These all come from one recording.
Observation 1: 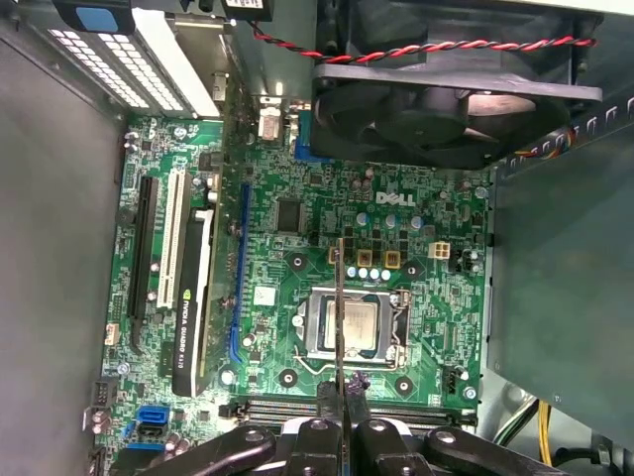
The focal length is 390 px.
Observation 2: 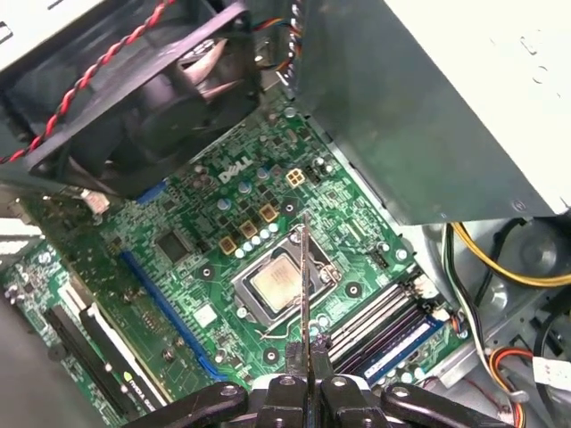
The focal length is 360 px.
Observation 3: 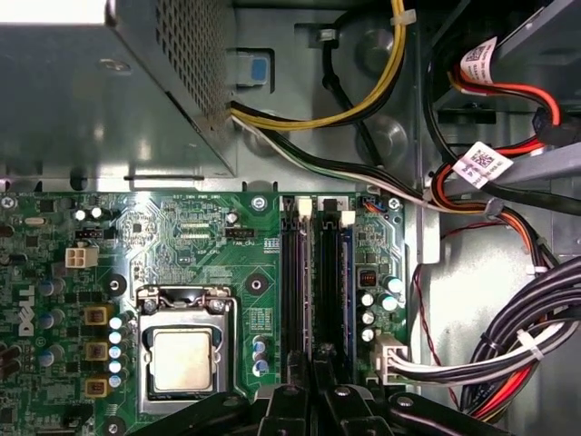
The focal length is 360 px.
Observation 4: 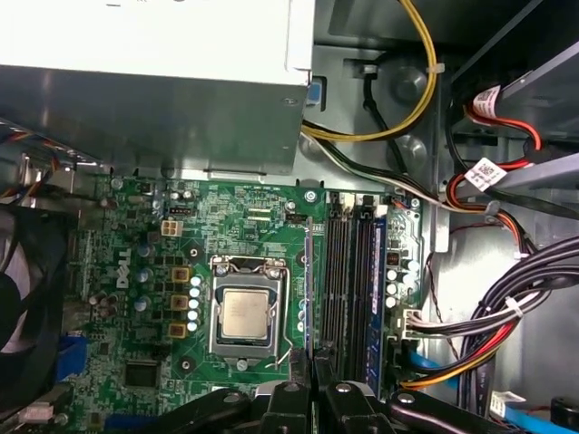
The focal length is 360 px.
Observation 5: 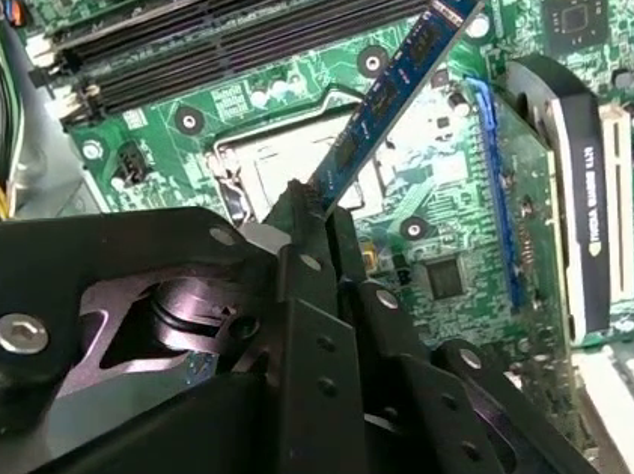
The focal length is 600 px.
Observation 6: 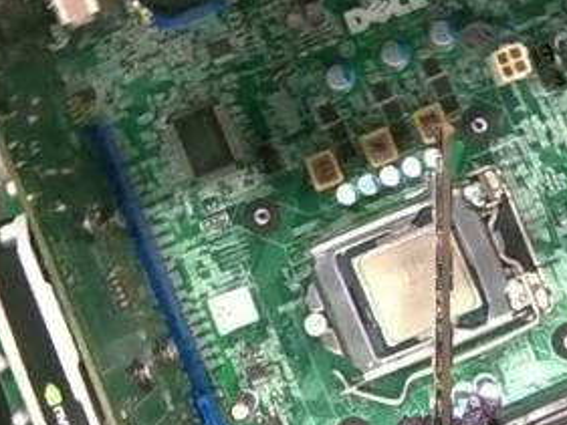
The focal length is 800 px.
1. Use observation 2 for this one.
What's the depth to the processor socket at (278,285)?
24.8 cm.
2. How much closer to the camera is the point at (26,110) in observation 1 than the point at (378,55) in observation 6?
7.8 cm.
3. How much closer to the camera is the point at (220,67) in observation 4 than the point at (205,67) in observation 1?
8.2 cm.
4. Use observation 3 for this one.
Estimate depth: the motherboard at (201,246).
19.2 cm.
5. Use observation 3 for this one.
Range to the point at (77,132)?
11.0 cm.
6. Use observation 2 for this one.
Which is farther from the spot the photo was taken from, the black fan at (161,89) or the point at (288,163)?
The point at (288,163).
